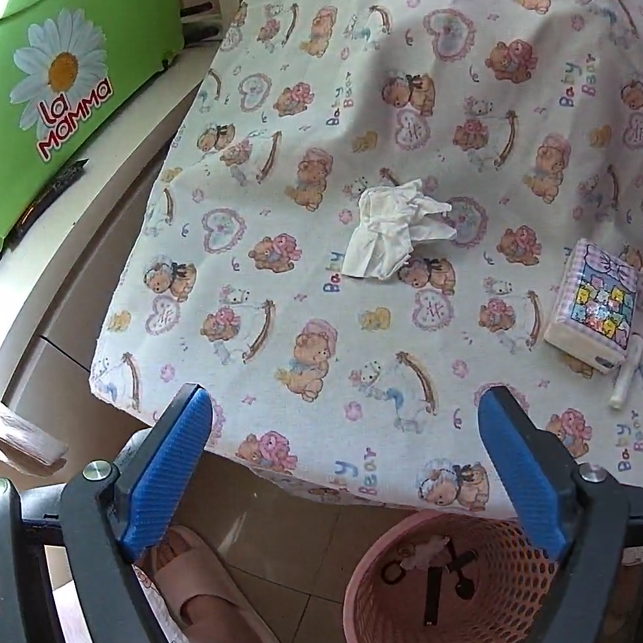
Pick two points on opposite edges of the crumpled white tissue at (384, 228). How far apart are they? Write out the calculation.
True size ≈ 6.6 cm
Edge pixels: (345, 253), (433, 199)
Apparent size = √((433 − 345)² + (253 − 199)²) = 103 px
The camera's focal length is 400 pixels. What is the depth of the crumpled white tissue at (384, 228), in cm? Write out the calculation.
Distance = focal length × true size / apparent size = 400 × 6.6 / 103 = 25.6 cm
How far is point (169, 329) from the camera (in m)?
0.23
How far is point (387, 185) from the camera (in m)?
0.27
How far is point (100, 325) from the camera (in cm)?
31.6
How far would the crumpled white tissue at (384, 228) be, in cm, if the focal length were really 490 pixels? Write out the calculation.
Distance = focal length × true size / apparent size = 490 × 6.6 / 103 = 31.4 cm
